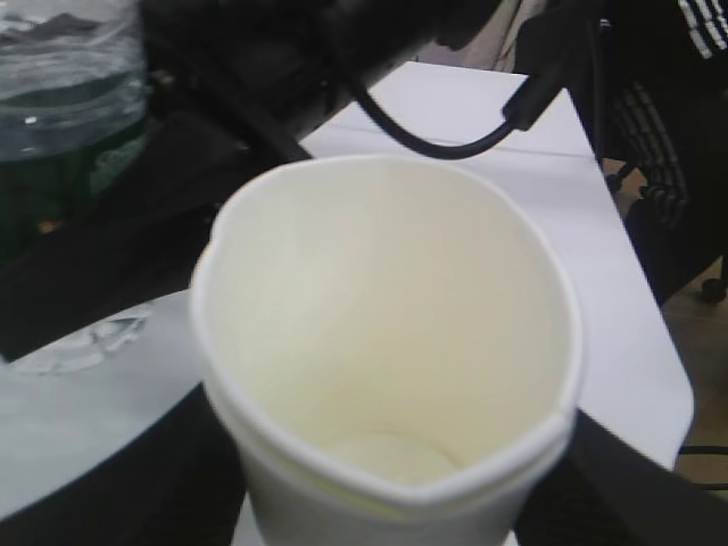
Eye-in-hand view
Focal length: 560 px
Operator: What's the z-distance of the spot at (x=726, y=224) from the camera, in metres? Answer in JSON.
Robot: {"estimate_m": 0.987}
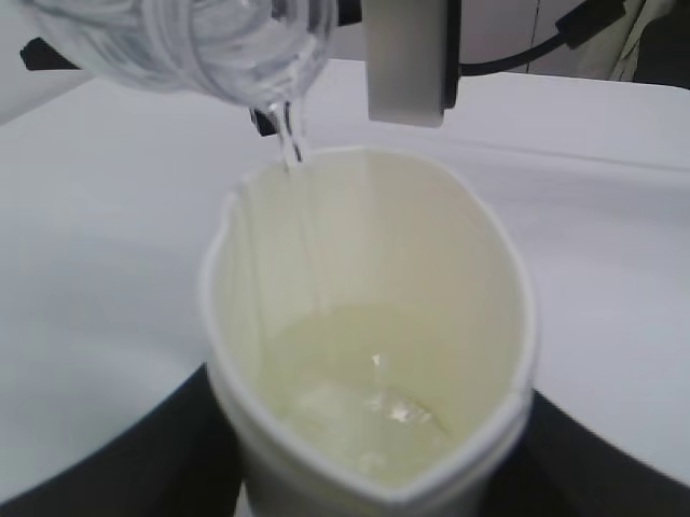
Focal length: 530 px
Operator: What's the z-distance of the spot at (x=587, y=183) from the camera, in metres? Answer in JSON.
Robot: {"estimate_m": 0.382}
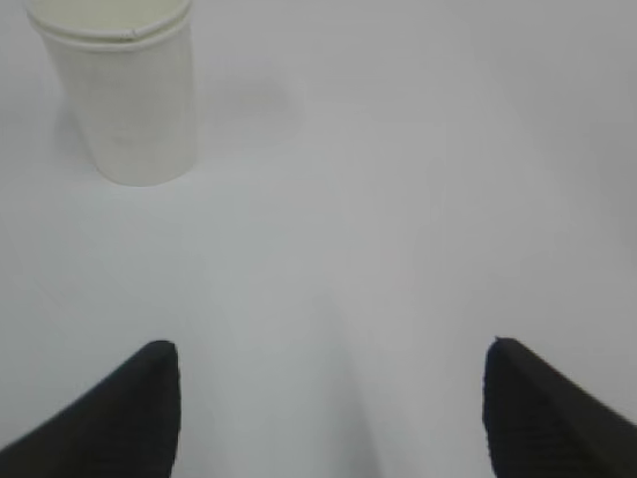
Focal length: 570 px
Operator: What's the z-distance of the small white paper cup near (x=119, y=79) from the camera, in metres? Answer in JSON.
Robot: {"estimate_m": 0.238}
